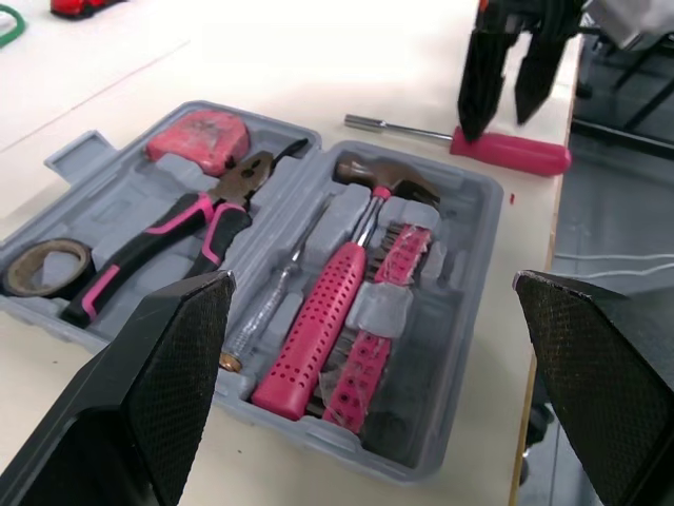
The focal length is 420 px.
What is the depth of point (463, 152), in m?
0.33
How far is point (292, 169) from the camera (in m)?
0.28
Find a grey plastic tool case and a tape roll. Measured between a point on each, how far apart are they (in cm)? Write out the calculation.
Grey plastic tool case: pixel (120, 192), depth ~ 26.5 cm
Tape roll: pixel (17, 276), depth ~ 21.4 cm
Gap across the image ~ 5.9 cm
Depth gap = 26.5 - 21.4 = 5.1 cm
Total distance = sqrt(gap across the image**2 + depth gap**2) = sqrt(5.9**2 + 5.1**2) = 7.8 cm
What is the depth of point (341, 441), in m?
0.16
